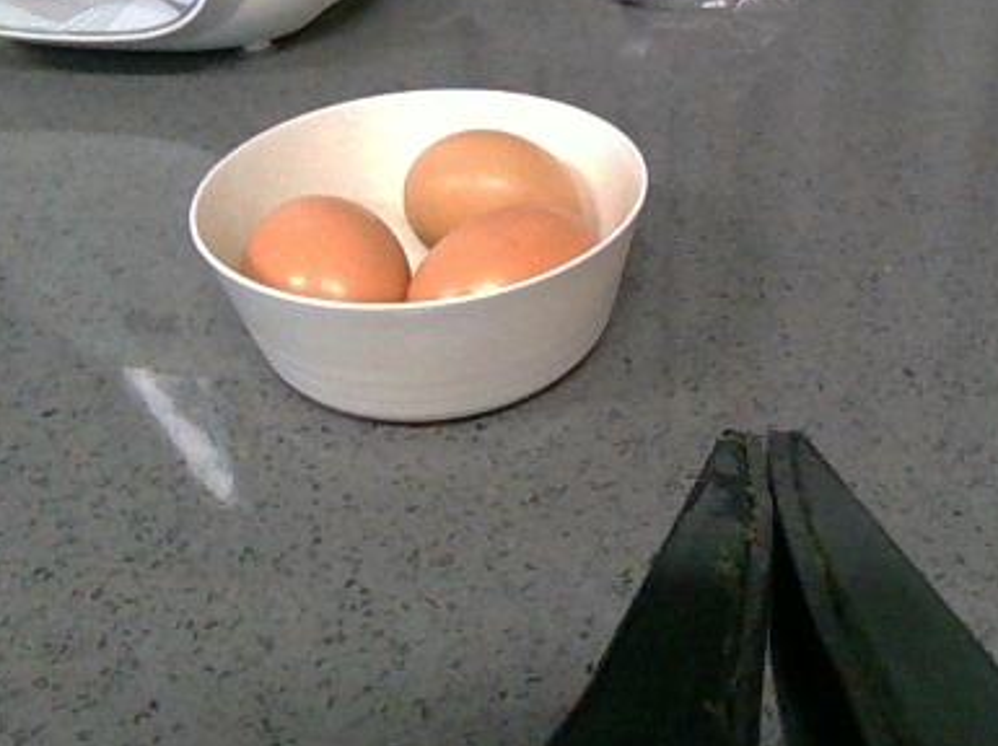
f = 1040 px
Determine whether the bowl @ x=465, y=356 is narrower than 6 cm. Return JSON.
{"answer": false}
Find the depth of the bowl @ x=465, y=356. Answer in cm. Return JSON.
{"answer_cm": 24.2}
